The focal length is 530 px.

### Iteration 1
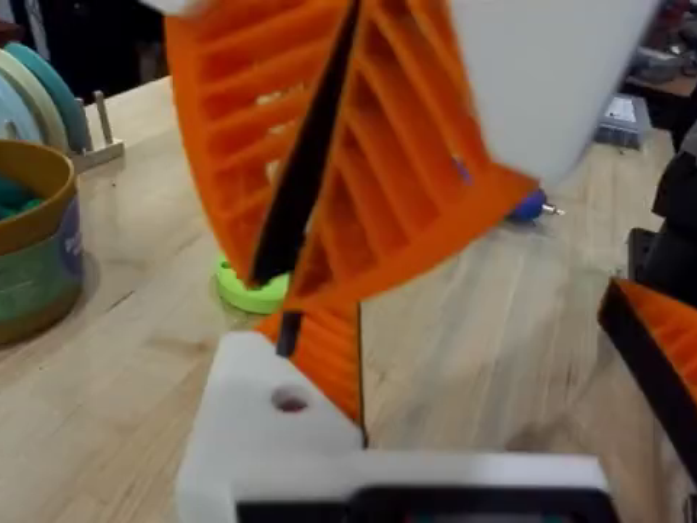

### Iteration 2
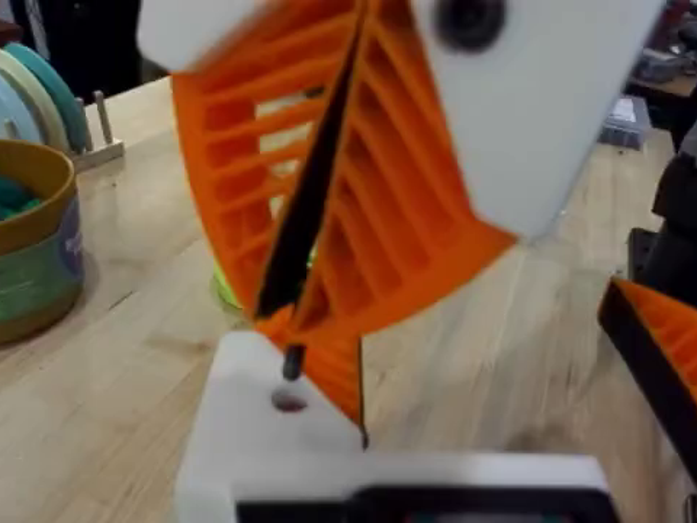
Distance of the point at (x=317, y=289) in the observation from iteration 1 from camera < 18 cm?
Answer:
yes
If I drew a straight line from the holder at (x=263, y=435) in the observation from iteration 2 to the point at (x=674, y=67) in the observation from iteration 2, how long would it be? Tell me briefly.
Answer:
~154.9 cm
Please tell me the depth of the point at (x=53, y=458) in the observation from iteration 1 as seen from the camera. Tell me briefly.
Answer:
I'd estimate 30.3 cm.
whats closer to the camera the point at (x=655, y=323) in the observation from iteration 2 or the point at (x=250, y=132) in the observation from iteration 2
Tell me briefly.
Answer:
The point at (x=250, y=132) in the observation from iteration 2 is nearer the lens.
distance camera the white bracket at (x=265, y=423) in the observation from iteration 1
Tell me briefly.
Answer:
The camera is 12.0 cm from the white bracket at (x=265, y=423) in the observation from iteration 1.
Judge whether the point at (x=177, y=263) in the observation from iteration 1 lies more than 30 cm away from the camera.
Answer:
yes
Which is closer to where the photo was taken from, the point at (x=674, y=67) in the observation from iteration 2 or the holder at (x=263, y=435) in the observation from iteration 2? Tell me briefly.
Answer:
It looks like the holder at (x=263, y=435) in the observation from iteration 2 is nearer.
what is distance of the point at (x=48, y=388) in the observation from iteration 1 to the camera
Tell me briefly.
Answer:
About 34.2 cm from the camera.
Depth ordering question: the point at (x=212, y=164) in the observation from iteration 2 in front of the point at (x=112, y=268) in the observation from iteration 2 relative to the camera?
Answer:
yes
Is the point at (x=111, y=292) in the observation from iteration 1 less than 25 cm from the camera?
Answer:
no
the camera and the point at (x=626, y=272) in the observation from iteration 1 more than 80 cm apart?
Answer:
no
